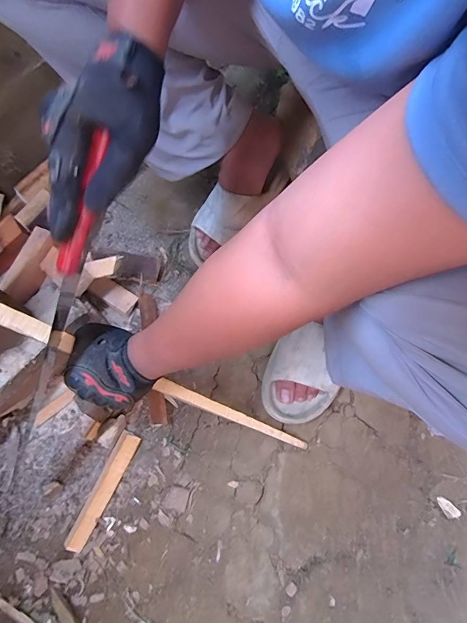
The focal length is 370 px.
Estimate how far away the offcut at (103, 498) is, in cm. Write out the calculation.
Opposite edges: (133, 434), (70, 552)
Physical size: about 20.7 cm
Apparent size = sqrt((133 - 70)^2 + (552 - 434)^2) = 134 px
Depth = focal length * physical size / apparent size = 370 * 20.7 / 134 = 57.2 cm
